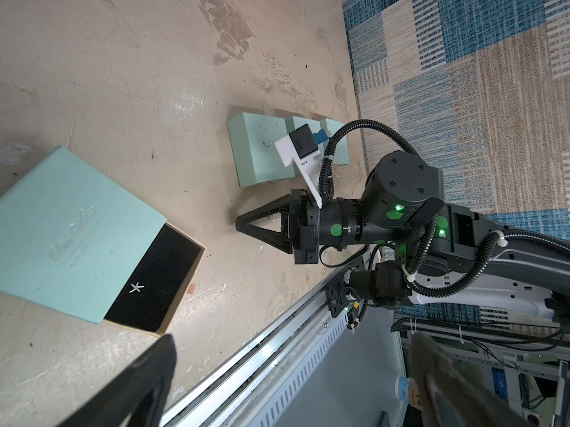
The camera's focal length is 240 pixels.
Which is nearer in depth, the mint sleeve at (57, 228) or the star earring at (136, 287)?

mint sleeve

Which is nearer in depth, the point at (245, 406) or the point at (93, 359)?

point at (93, 359)

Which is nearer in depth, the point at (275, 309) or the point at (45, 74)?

point at (45, 74)

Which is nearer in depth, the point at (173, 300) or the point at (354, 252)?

point at (173, 300)

